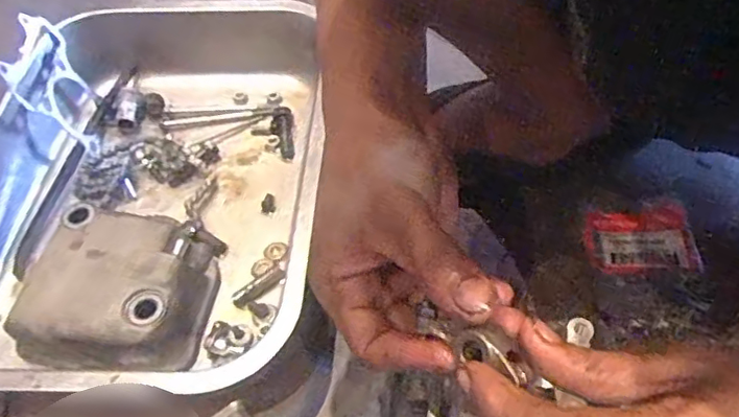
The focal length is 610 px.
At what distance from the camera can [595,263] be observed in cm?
43.0

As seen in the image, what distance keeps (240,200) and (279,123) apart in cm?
7.7

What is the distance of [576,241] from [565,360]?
9.52 inches

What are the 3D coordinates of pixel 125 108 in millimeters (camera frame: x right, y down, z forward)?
(-215, -88, 559)

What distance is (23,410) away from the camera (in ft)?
1.354

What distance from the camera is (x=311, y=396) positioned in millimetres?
395

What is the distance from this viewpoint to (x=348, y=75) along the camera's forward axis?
0.330m

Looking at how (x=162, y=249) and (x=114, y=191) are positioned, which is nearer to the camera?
(x=162, y=249)

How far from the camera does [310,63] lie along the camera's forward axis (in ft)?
1.864

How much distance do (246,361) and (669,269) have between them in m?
0.291

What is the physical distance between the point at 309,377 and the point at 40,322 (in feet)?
0.554

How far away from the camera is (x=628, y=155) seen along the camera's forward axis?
1.490ft

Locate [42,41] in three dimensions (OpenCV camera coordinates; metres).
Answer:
(-0.271, -0.138, 0.529)

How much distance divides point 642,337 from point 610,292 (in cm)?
3.8

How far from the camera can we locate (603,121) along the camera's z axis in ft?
1.489

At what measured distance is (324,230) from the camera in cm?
27.1

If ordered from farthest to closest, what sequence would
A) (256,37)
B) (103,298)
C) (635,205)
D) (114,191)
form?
(256,37) > (114,191) > (635,205) > (103,298)

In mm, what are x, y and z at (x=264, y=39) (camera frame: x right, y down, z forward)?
(-96, -157, 582)

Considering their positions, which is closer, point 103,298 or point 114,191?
point 103,298

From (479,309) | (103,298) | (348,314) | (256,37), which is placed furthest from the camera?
(256,37)

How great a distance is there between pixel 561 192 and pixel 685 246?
0.307 feet

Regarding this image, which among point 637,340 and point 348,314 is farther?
point 637,340

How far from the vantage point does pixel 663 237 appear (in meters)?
0.430
